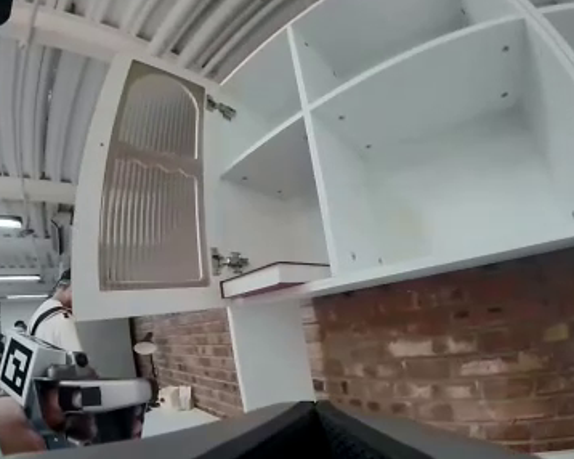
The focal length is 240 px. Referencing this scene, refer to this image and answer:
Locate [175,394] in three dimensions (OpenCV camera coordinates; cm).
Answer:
(-71.1, 95.4, 120.1)

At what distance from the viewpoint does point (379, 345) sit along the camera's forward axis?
56.9 centimetres

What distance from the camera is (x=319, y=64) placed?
589mm

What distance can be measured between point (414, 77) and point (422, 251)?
1.126 ft

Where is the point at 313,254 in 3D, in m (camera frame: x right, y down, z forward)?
(0.074, 0.069, 0.680)

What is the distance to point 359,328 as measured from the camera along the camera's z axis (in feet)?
2.022

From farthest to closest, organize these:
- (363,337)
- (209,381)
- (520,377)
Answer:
(209,381) → (363,337) → (520,377)

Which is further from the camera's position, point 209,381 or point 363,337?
point 209,381

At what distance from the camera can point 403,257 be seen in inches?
20.15

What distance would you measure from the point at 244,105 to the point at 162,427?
144.9cm

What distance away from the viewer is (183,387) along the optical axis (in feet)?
3.960

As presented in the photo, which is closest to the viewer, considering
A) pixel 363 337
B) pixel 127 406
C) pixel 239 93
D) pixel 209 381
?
pixel 127 406

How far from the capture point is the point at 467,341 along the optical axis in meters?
0.426

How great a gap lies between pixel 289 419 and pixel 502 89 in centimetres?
62.5

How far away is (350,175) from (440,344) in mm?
446

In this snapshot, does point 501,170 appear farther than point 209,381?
No

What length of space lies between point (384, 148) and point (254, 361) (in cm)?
60.0

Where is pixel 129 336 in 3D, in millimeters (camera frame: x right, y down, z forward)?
(-1509, 917, 1940)

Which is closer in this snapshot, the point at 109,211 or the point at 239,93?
the point at 109,211

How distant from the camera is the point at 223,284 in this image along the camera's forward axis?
46.8 cm

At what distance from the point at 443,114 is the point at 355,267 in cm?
38.8

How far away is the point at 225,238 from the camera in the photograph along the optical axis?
0.566 meters

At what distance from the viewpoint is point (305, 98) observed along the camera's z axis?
0.460 meters
